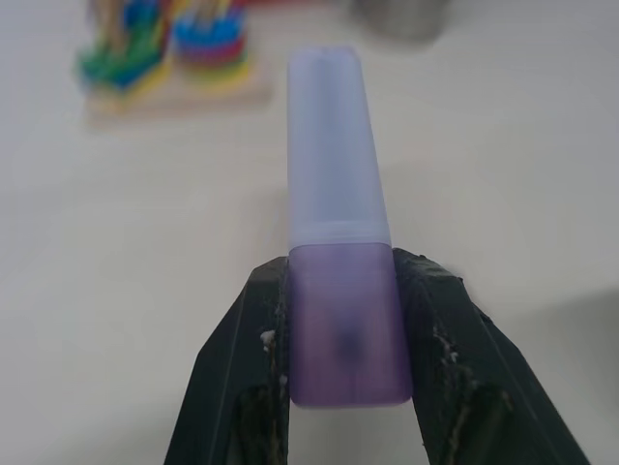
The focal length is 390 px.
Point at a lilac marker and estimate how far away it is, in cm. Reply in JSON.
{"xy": [349, 357], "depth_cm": 7.9}
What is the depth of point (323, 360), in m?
0.079
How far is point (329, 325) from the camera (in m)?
0.082
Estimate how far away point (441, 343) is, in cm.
6.4
